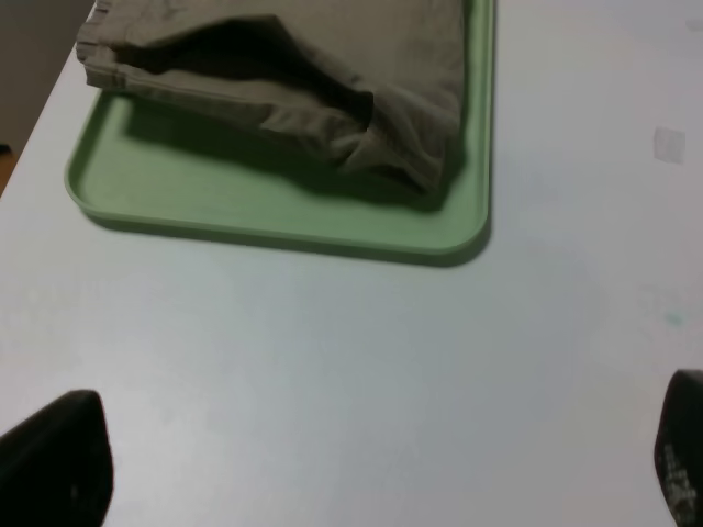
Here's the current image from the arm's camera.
[request] Along the viewing direction, how far away is point (447, 509) in cm? Return JSON.
[reply] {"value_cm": 31.9}
[request] Which one is less deep in the scene, point (47, 221) or point (638, 35)? Return JSON.
[reply] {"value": "point (47, 221)"}
[request] What distance is the mint-green tray at (276, 214) from the camera at in cm? Return JSON.
[reply] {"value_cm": 40.0}
